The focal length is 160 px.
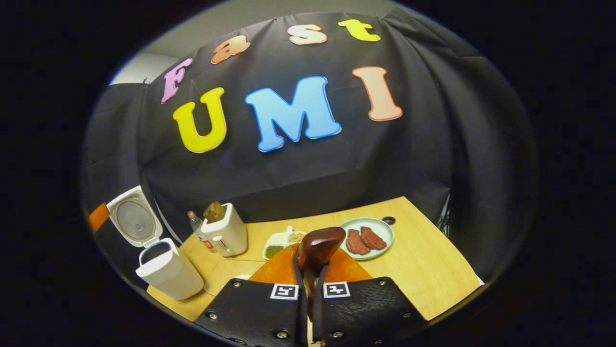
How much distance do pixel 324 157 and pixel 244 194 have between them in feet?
1.34

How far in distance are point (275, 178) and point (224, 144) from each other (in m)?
0.29

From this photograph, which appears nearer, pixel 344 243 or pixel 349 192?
pixel 344 243

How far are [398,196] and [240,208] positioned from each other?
77.9cm

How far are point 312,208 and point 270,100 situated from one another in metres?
0.55

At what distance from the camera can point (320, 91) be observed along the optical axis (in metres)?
0.52

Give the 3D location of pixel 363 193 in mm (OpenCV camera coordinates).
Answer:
(244, 80, 656)

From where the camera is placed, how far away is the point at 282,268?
0.09m

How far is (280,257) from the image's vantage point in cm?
10.3

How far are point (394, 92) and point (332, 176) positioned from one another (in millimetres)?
509

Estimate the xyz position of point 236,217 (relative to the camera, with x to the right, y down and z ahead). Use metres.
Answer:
(-0.298, 0.185, 0.564)

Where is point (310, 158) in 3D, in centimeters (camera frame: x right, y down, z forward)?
(0.7, -8.5, 61.0)

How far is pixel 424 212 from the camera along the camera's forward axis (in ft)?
2.10

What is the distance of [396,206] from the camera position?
1.866 ft

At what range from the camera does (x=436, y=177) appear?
0.57 m

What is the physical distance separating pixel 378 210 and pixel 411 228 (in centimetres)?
18.2

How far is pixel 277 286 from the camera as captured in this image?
0.204 ft

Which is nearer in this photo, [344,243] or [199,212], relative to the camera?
[344,243]

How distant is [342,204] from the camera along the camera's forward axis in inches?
26.60

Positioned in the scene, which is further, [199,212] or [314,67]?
[199,212]

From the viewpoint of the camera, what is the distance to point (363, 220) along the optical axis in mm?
520
